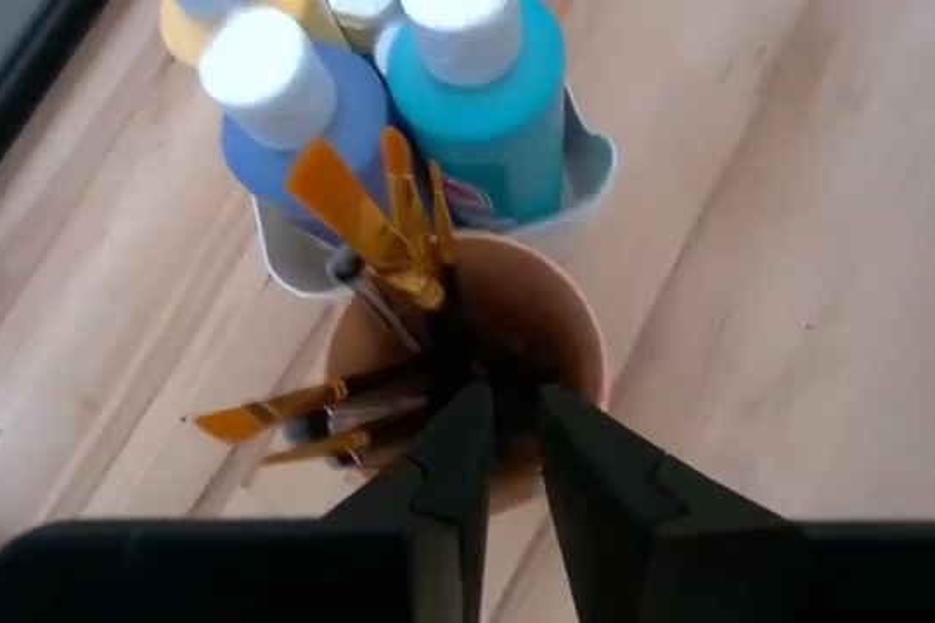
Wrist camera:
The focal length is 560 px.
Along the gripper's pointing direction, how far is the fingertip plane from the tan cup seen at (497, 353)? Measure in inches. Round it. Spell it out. Two inches.
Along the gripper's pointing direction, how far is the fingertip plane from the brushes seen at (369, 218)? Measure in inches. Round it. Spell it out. One inch.
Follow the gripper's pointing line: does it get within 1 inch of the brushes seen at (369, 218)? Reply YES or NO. NO.
